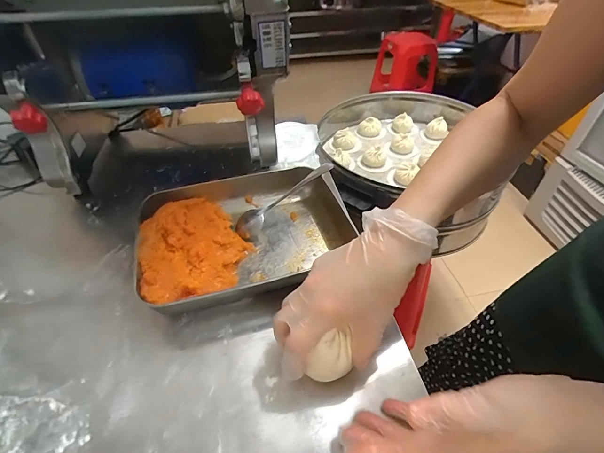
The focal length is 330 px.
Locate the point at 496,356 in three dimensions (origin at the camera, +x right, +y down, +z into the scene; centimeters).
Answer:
(32.8, 21.9, 55.4)

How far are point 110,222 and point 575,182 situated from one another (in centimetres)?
155.9

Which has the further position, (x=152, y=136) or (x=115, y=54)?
(x=152, y=136)

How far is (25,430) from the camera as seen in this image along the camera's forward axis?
0.287m

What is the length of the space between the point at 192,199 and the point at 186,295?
0.531ft

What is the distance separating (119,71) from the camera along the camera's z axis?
1.660 feet

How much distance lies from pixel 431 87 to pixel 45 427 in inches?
97.41

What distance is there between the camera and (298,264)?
0.418 metres

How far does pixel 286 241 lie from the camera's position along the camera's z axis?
1.469ft

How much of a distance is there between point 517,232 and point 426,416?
1.219 m

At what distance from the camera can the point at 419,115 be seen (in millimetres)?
1123

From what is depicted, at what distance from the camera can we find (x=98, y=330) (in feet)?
1.159

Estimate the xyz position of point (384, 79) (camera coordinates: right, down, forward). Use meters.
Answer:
(0.631, -1.130, 2.529)

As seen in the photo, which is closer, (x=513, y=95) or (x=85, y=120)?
(x=513, y=95)

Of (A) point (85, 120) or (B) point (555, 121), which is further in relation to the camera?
(A) point (85, 120)

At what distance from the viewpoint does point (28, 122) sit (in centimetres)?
39.5

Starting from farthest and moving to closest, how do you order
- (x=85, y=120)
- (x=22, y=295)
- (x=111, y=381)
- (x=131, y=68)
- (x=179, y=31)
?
1. (x=85, y=120)
2. (x=131, y=68)
3. (x=179, y=31)
4. (x=22, y=295)
5. (x=111, y=381)

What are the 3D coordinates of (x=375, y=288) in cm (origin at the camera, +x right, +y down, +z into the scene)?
(5.7, 4.9, 25.7)

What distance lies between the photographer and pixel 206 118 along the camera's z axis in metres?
1.087

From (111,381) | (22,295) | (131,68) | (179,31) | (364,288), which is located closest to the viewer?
(364,288)

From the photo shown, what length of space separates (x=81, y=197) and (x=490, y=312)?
2.316 ft

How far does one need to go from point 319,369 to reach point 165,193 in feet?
1.019

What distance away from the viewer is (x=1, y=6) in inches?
13.88
